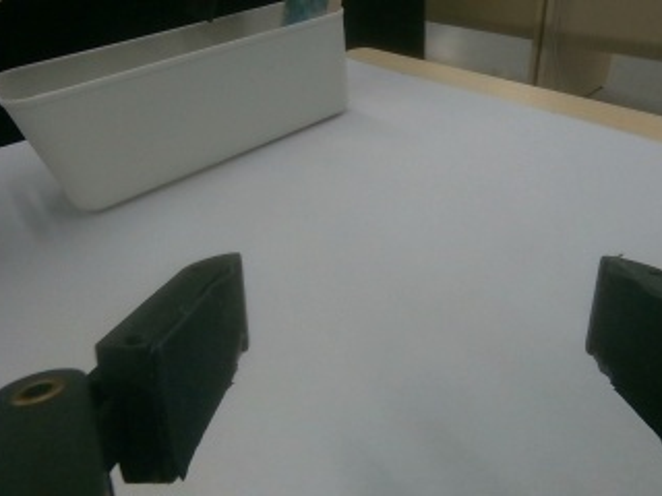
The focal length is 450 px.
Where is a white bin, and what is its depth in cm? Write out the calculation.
Position in the image: (133, 110)
Opposite edges: (32, 144), (343, 67)
Span in the image = √((343 - 32)² + (144 - 67)²) = 320 px
Real span ≈ 25.7 cm
Depth = focal length · real span / span in the image = 450 · 25.7 / 320 = 36.1 cm
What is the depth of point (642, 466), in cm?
17.4
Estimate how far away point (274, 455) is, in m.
0.19
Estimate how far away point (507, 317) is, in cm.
23.7
